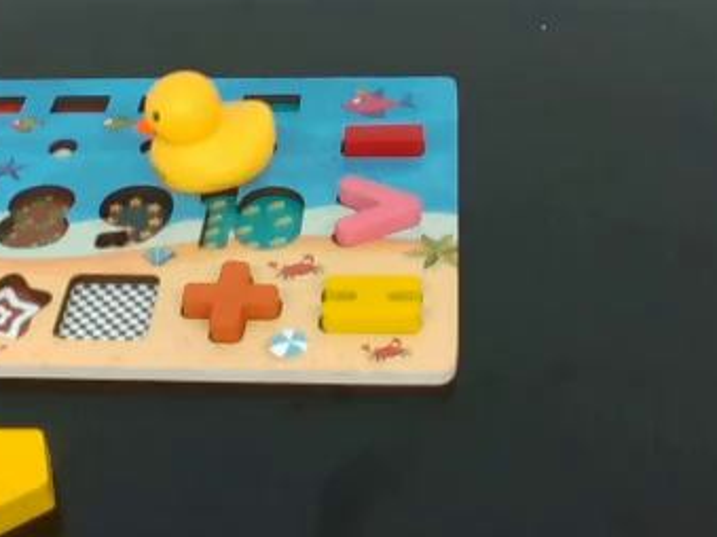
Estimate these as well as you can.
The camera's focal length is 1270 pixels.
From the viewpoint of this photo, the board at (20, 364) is 38.6 cm away.
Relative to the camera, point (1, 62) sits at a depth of 54.7 cm.
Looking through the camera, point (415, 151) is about 46.4 cm away.
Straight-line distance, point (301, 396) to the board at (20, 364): 8.9 cm.
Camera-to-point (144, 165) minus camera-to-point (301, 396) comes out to 9.3 cm.
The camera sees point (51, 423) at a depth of 36.7 cm.
